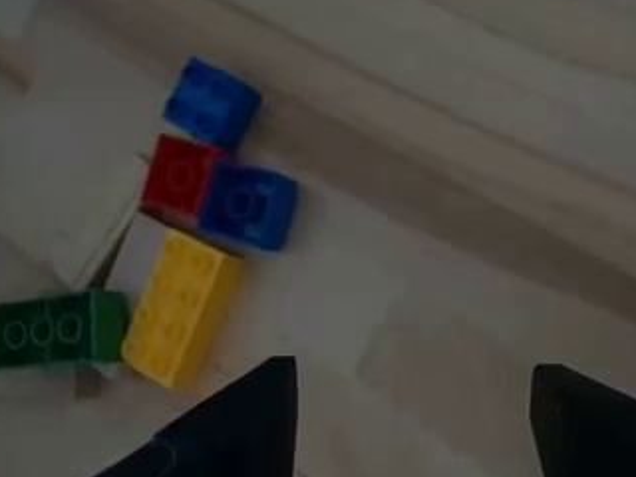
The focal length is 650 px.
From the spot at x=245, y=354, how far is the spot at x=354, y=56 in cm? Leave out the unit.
14.1
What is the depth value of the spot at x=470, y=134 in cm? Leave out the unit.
26.3
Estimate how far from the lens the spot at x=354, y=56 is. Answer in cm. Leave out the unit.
28.9
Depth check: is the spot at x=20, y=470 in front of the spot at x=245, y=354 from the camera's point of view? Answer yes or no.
No.
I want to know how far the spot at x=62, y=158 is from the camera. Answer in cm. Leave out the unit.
35.2
